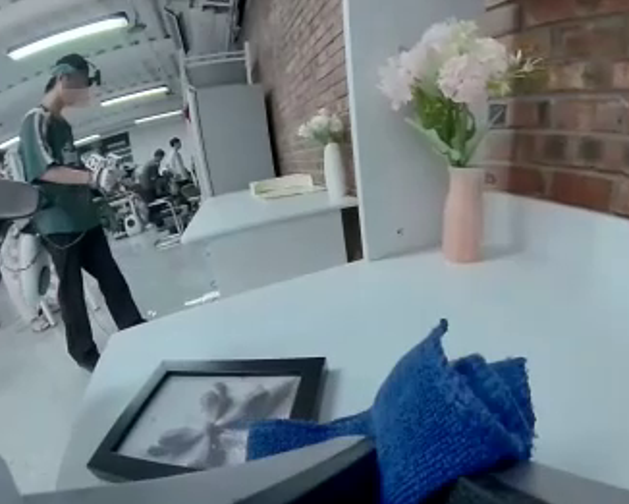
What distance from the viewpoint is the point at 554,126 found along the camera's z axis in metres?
0.355

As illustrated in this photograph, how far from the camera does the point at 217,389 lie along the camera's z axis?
215mm

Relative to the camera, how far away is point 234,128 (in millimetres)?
2216

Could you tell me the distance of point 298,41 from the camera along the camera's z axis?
142.9cm

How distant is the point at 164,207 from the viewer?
4.687m

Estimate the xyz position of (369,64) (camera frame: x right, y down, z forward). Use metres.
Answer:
(0.058, -0.241, 0.350)

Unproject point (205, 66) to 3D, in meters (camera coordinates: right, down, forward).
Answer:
(-1.068, -1.702, 2.619)

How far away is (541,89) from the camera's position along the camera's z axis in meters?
0.362

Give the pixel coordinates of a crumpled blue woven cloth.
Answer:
(444, 408)

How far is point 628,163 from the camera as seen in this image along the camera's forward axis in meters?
0.252

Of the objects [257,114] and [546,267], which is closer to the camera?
[546,267]

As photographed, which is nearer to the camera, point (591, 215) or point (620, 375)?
point (620, 375)

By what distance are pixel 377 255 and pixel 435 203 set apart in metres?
0.124

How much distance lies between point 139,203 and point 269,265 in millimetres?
4555

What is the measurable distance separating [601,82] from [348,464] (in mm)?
525

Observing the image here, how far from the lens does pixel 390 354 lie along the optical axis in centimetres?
22.2

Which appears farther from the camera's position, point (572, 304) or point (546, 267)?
point (546, 267)

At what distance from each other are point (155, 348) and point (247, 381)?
14.5 cm
